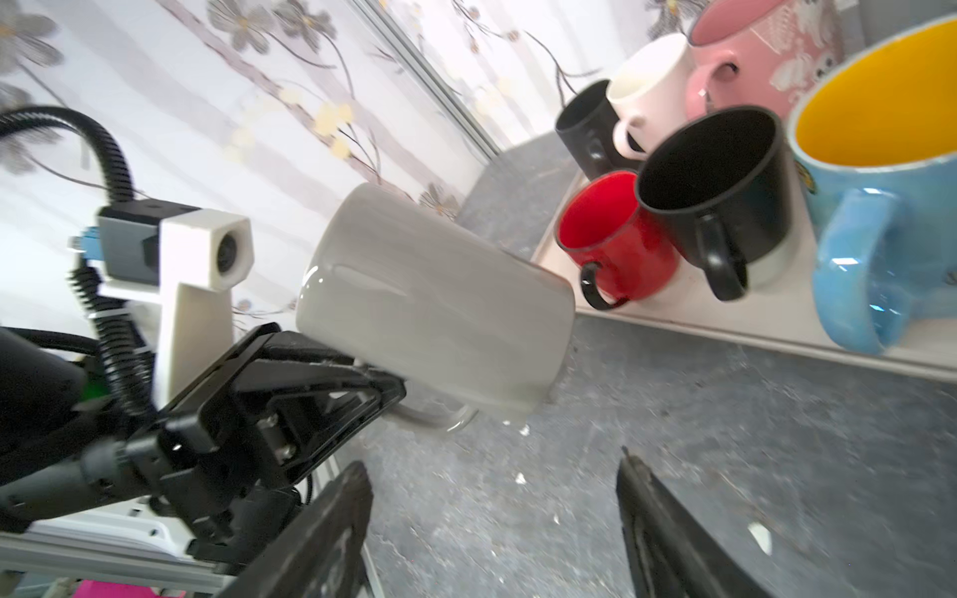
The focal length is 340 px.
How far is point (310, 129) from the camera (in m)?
0.69
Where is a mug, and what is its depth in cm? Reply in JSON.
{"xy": [616, 237], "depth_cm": 27.0}
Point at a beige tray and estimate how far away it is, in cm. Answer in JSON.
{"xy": [769, 320], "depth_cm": 24.1}
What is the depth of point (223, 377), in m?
0.17
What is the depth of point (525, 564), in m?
0.27
